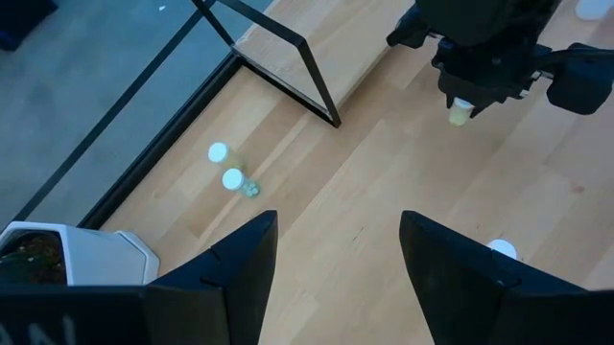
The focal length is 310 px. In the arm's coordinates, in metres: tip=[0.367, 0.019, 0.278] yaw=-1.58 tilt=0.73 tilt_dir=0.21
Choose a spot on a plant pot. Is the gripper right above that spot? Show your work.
Plant pot: at (82, 254)
Where the gripper would land: (365, 272)
Gap right in the image ≈ -0.298 m
Gap up in the image ≈ 0.016 m
Image right, in the arm's axes = (cos(yaw), sin(yaw)) = (cos(-1.58), sin(-1.58)) = (-0.009, -1.000)
Image up, in the arm's axes = (-sin(yaw), cos(yaw)) = (1.000, -0.009)
Move = gap right × image right + gap up × image up = -0.298 × (-0.009, -1.000) + 0.016 × (1.000, -0.009) = (0.019, 0.298) m
Goal = tip + move = (0.367, 0.019) + (0.019, 0.298) = (0.386, 0.317) m
Length of the move = √(0.019² + 0.298²) = 0.299 m
Lined up (within 0.02 m)? 0.299 ≥ 0.02, so no
